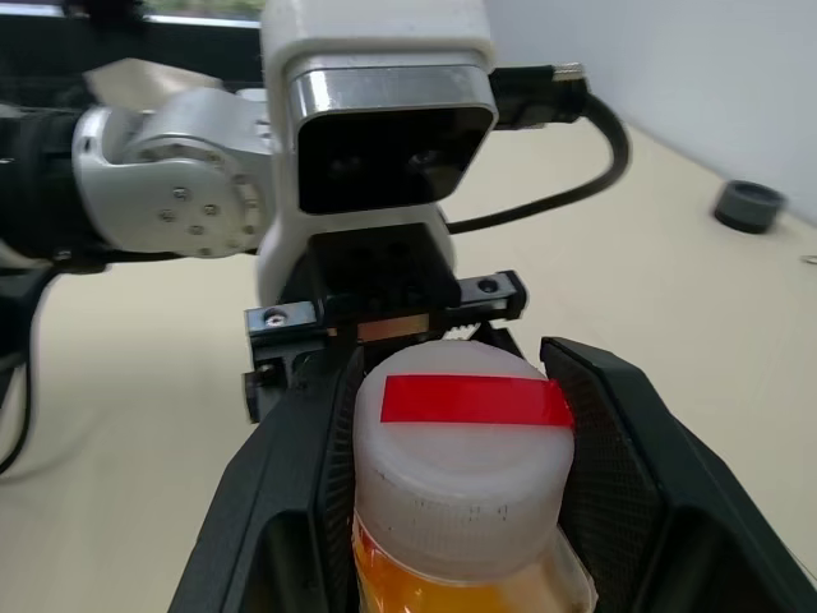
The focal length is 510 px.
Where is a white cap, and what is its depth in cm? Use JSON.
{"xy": [462, 447], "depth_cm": 7.7}
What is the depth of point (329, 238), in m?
0.144
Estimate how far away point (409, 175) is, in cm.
12.2
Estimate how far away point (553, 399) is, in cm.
8.3
